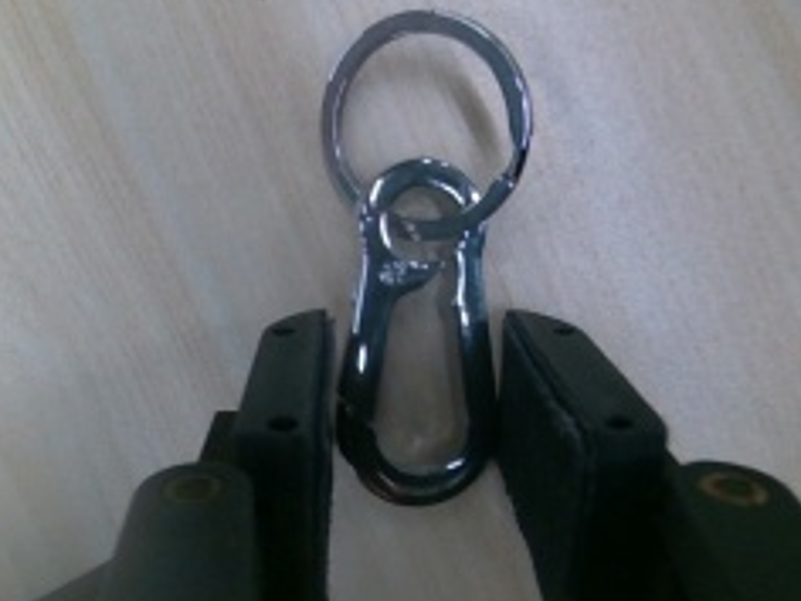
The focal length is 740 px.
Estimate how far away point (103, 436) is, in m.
0.12
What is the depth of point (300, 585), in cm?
7.6
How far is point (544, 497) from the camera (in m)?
0.08
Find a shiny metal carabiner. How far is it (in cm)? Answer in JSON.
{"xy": [392, 276], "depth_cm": 9.1}
